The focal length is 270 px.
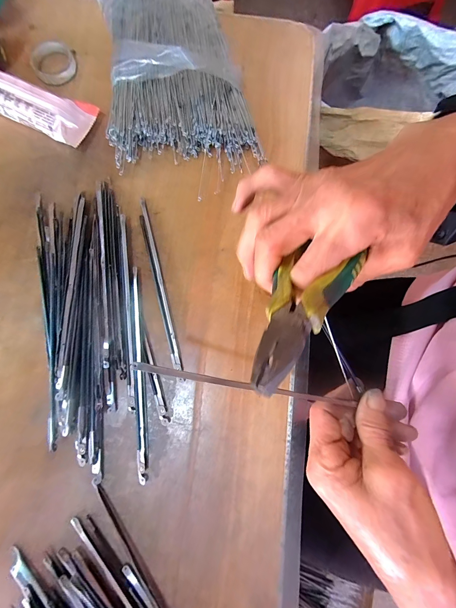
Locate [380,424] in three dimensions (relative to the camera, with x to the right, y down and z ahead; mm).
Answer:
(110, 87, 192)

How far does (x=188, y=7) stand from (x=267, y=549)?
1.793ft

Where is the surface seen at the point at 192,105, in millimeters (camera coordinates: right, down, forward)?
(-37, -211, 284)

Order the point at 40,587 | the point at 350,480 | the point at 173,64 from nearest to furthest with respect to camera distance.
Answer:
the point at 350,480 → the point at 40,587 → the point at 173,64

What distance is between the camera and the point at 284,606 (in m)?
0.220

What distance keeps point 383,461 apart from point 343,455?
2.4 centimetres

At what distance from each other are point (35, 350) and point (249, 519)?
0.244m

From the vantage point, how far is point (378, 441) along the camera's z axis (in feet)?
0.602

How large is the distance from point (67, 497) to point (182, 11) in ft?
1.641

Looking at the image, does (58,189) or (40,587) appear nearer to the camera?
(40,587)

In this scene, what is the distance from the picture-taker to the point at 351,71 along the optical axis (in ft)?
1.823

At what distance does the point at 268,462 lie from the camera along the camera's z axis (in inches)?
9.31

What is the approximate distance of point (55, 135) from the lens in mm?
278

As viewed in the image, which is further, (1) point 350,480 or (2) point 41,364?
(2) point 41,364

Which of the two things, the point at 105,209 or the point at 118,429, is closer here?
the point at 118,429

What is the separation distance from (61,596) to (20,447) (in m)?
0.118

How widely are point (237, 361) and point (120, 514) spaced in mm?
162

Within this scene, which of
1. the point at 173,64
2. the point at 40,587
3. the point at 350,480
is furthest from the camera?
the point at 173,64

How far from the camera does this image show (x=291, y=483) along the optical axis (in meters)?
0.234

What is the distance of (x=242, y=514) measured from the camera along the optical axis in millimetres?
230

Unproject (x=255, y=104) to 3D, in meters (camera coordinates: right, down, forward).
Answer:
(0.030, -0.224, 0.301)

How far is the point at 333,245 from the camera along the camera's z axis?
5.98 inches

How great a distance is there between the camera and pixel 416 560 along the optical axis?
147 millimetres
